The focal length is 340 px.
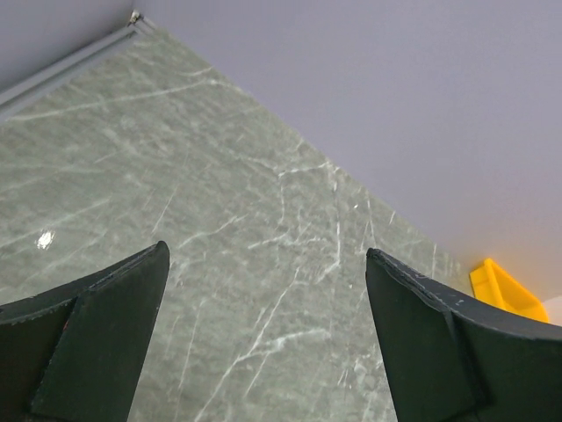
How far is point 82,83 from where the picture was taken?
45.0 centimetres

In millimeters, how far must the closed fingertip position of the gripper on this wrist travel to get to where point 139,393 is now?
243

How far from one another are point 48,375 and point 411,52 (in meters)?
0.652

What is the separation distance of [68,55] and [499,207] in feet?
2.798

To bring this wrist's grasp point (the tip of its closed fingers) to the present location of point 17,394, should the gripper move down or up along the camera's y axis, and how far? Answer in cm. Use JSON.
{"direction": "down", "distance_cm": 1.8}

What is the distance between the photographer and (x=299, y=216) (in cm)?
57.9

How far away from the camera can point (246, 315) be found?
1.365 feet

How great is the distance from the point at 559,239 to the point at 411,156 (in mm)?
414

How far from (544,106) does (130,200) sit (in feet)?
2.253

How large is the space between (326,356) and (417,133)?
461 mm

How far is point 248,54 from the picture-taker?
63.9cm

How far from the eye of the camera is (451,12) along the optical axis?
1.739ft

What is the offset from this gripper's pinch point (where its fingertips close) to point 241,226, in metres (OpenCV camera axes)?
(-0.048, 0.001, 0.340)

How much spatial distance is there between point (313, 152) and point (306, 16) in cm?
25.2

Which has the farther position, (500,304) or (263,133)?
(500,304)

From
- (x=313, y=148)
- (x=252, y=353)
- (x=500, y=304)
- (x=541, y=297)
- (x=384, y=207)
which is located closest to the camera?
(x=252, y=353)

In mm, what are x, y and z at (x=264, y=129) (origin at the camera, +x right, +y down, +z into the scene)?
(-28, -159, 654)

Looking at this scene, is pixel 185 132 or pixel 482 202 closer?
pixel 185 132

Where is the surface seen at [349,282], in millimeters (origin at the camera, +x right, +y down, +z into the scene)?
(116, 114, 566)

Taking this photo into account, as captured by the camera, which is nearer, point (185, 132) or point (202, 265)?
point (202, 265)

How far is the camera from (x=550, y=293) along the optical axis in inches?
35.47

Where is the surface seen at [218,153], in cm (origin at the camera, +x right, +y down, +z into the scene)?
(-9.6, -9.4, 53.9)

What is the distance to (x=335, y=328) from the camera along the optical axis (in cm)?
49.2

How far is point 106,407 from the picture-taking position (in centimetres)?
9.9

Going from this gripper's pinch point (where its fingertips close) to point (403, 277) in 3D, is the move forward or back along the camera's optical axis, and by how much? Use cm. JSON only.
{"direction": "back", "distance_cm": 4.2}

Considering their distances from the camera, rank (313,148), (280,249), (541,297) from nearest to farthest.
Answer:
(280,249)
(313,148)
(541,297)

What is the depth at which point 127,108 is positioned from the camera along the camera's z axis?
0.474 metres
